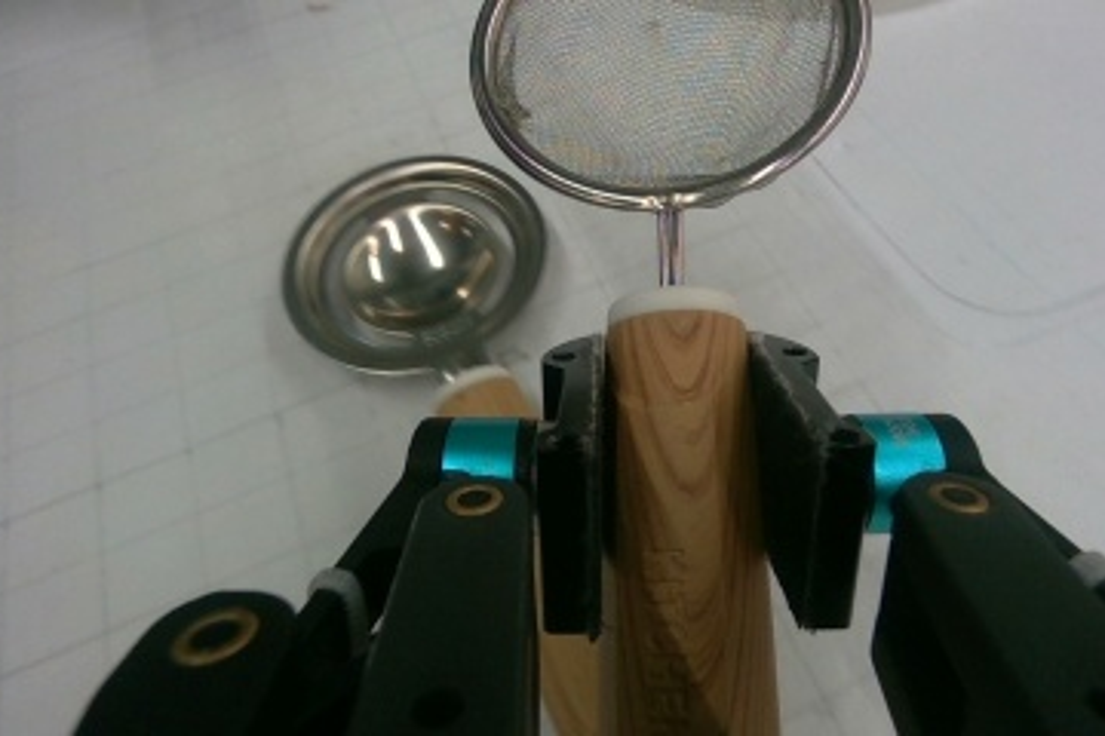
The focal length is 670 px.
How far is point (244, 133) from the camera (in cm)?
23.4
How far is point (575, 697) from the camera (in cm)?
12.5
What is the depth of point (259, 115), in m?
0.239
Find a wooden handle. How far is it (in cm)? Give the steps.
Location: (689, 617)
Edges: (614, 526), (755, 521)
Size in pixels = √((755 − 614)² + (526 − 521)²) = 141 px
Actual size ≈ 1.7 cm
Distance from the camera = focal length × actual size ÷ size in pixels = 670 × 1.7 ÷ 141 = 8.1 cm
